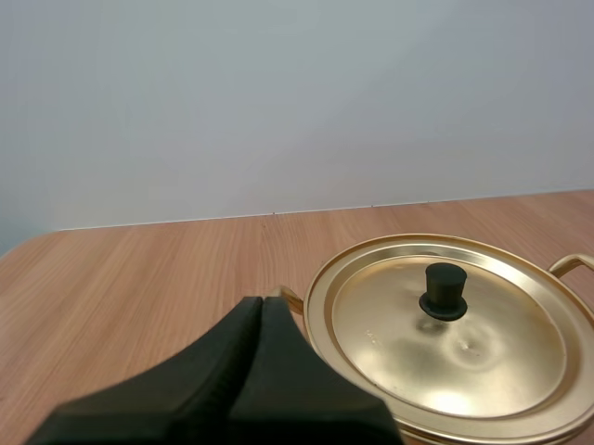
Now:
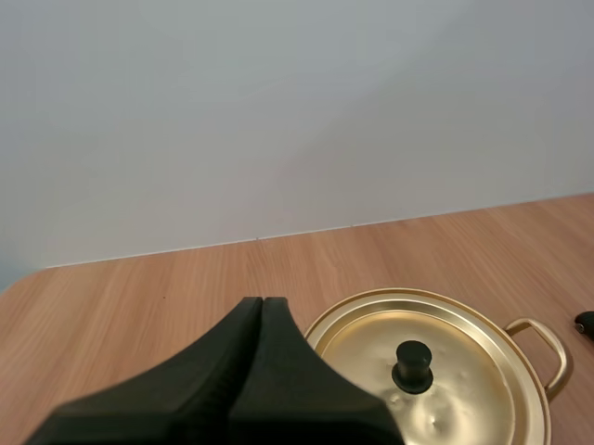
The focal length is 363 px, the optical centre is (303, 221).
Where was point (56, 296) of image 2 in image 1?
[64, 253]
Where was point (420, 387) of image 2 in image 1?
[453, 313]
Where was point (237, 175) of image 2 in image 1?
[257, 140]
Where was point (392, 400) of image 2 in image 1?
[419, 327]
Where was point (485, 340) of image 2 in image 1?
[526, 281]
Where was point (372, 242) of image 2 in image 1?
[394, 220]
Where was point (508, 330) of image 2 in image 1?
[552, 271]
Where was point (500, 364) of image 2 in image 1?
[545, 304]
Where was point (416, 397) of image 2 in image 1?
[447, 324]
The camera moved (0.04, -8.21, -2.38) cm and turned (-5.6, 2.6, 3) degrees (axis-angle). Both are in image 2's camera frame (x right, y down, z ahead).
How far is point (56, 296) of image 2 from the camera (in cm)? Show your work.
In image 1: (64, 253)
Lens distortion: small
With the camera's turn undone = (64, 253) rotated by (5.6, -2.6, -3) degrees = (42, 231)
Disparity in y = 231 - 296 = -65 px
Pixels from centre = 231 - 221 = 10 px
Depth = (focal length × move down - pixels from centre × move ahead) / disparity = (363 × (-8.21) - 10 × (-2.38)) / (-65) = (-2980.23 - (-23.8)) / (-65) = -2956.43 / (-65) = 45.5 cm
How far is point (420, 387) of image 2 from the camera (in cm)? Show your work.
In image 1: (453, 313)
Lens distortion: small
With the camera's turn undone = (453, 313) rotated by (5.6, -2.6, -3) degrees = (435, 268)
Disparity in y = 268 - 387 = -119 px
Pixels from centre = 268 - 221 = 47 px
Depth = (focal length × move down - pixels from centre × move ahead) / disparity = (363 × (-8.21) - 47 × (-2.38)) / (-119) = (-2980.23 - (-111.86)) / (-119) = -2868.37 / (-119) = 24.1 cm
